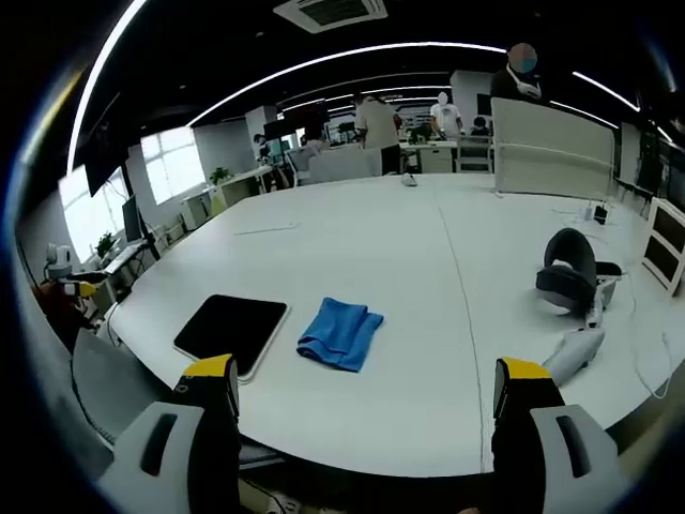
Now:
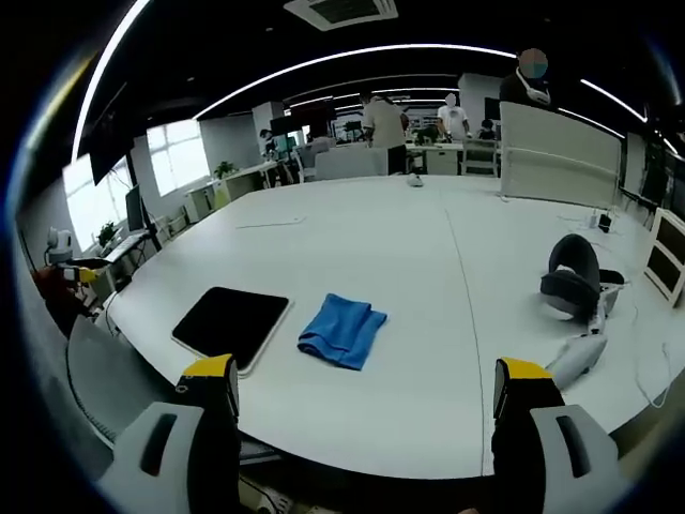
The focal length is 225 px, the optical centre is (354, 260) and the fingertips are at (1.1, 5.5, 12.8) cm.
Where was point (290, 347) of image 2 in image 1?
[289, 351]
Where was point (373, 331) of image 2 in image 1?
[370, 333]
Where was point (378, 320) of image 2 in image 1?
[375, 322]
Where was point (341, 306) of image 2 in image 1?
[338, 310]
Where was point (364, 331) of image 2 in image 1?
[361, 333]
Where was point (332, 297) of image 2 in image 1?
[329, 301]
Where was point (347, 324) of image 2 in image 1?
[344, 328]
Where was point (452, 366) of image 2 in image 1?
[448, 365]
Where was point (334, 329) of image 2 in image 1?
[331, 333]
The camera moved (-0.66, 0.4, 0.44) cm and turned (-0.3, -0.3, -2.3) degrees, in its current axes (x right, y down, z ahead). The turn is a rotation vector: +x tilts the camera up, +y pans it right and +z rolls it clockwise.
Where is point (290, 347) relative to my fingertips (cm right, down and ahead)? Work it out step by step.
Same point in image 1: (289, 351)
Lens distortion: small
Corrected for the turn = (289, 351) rotated by (0.3, 0.3, 2.3) degrees = (287, 347)
Parallax in x = 287 − 290 = -3 px, too small to triangulate
Estimated depth ≈ 29.2 cm
Right of the camera ≈ -9.1 cm
Down from the camera ≈ 12.3 cm
From the fingertips = (right, down, depth) − fingertips = (-9.1, 12.3, 29.2) − (1.1, 5.5, 12.8) = (-10.2, 6.8, 16.4) cm
Between the fingers? no
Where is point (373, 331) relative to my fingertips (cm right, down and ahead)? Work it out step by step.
Same point in image 1: (370, 333)
Lens distortion: small
Corrected for the turn = (370, 333) rotated by (0.3, 0.3, 2.3) degrees = (368, 332)
Parallax in x = 368 − 373 = -5 px, too small to triangulate
Estimated depth ≈ 29.3 cm
Right of the camera ≈ 2.4 cm
Down from the camera ≈ 9.6 cm
From the fingertips = (right, down, depth) − fingertips = (2.4, 9.6, 29.3) − (1.1, 5.5, 12.8) = (1.3, 4.1, 16.5) cm
Between the fingers? no
